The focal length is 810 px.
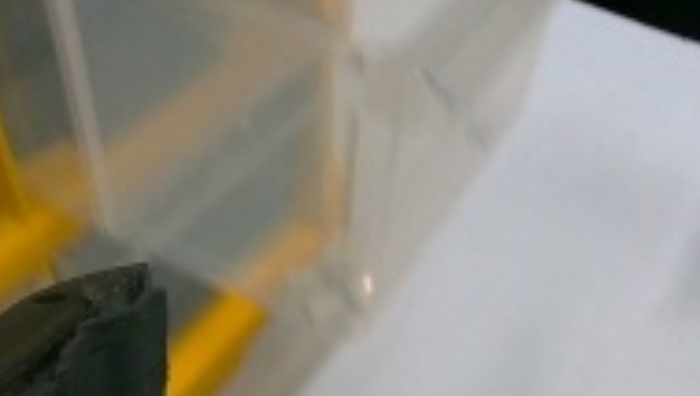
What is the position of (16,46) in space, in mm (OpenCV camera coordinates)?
(-64, -29, 173)

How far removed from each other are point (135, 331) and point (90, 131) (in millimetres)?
101

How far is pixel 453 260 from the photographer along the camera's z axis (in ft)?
1.209

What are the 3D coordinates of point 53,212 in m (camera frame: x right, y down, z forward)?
(-0.071, 0.004, 0.210)

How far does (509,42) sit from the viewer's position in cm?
15.1

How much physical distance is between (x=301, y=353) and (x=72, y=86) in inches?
7.11

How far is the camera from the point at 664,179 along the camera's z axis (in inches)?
16.47

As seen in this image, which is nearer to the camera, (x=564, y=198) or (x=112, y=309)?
(x=112, y=309)

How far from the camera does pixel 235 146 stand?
159 millimetres

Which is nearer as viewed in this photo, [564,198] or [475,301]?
[475,301]

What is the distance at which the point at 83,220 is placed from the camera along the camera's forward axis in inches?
8.02

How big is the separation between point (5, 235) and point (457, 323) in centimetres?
19.2

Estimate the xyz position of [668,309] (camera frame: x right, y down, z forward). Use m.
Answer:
(0.147, 0.051, 0.351)

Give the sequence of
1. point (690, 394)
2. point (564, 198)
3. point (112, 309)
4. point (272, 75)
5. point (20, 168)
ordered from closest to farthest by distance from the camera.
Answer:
point (112, 309) < point (272, 75) < point (20, 168) < point (690, 394) < point (564, 198)

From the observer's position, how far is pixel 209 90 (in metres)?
0.153

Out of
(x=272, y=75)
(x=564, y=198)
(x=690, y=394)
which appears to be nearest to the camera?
(x=272, y=75)

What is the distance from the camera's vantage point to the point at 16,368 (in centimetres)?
7.3

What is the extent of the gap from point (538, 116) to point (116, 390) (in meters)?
0.399

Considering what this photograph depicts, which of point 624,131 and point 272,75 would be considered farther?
point 624,131

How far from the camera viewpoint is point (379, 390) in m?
0.315

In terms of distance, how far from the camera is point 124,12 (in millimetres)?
152

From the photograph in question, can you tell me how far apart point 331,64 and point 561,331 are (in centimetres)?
23.9

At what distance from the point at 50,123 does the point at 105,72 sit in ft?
0.095
